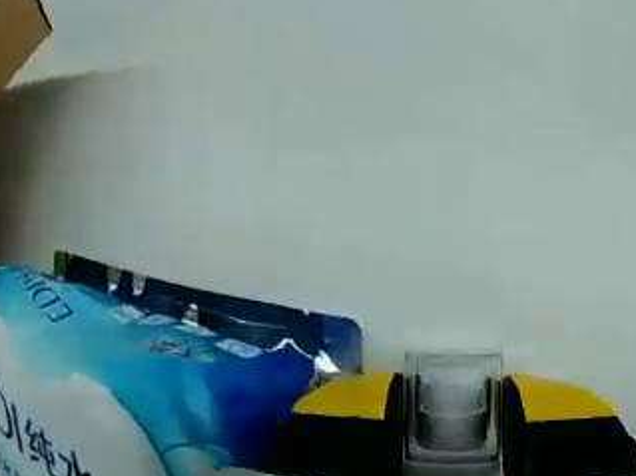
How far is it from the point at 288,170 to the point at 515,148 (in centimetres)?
9.5

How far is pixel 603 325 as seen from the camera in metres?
0.128

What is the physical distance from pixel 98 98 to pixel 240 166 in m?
0.129

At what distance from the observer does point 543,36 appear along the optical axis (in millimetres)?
156

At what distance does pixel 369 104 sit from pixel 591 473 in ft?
0.519

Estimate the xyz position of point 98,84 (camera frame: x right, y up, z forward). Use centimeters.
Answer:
(-15.0, 9.1, 23.7)

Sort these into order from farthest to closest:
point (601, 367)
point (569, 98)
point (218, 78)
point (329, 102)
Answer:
point (218, 78)
point (329, 102)
point (569, 98)
point (601, 367)

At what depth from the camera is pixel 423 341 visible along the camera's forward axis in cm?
14.7

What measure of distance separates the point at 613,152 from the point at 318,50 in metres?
0.143

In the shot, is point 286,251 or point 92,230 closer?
point 286,251

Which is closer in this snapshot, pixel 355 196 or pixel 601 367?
pixel 601 367

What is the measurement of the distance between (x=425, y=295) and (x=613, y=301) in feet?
0.238

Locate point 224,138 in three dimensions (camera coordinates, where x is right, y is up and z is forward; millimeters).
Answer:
(-46, 45, 194)

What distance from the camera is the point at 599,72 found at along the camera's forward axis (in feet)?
0.475

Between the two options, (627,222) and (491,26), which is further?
(491,26)

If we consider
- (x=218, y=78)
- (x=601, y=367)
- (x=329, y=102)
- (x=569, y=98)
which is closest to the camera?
(x=601, y=367)

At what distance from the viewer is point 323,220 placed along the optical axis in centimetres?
17.0

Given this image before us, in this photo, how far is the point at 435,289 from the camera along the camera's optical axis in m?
0.150

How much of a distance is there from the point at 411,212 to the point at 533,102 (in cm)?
7.0

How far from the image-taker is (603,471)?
5.7 centimetres

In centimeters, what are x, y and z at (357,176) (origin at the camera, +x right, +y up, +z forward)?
(1.6, 2.5, 16.9)

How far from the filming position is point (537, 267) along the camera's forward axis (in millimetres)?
140

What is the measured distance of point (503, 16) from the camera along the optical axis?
0.537ft
